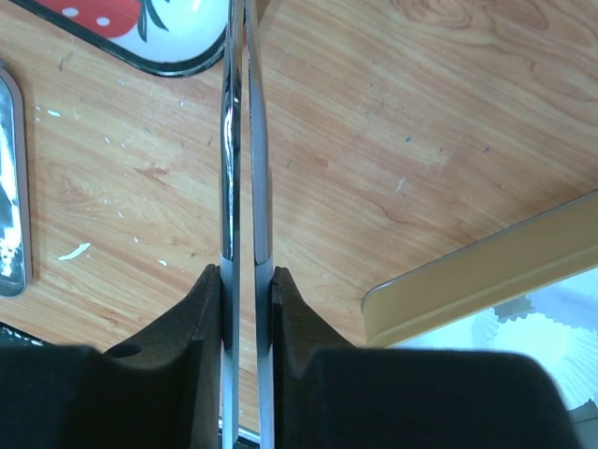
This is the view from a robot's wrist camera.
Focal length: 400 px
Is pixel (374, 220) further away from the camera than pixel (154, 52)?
Yes.
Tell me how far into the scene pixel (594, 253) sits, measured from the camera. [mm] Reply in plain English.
About 213 mm.
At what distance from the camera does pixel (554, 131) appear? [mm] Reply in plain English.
Approximately 236 mm.
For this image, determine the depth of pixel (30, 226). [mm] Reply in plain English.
About 290 mm.
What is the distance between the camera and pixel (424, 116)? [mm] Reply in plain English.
Estimated at 236 mm.
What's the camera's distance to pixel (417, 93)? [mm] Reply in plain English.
I'd say 231 mm.
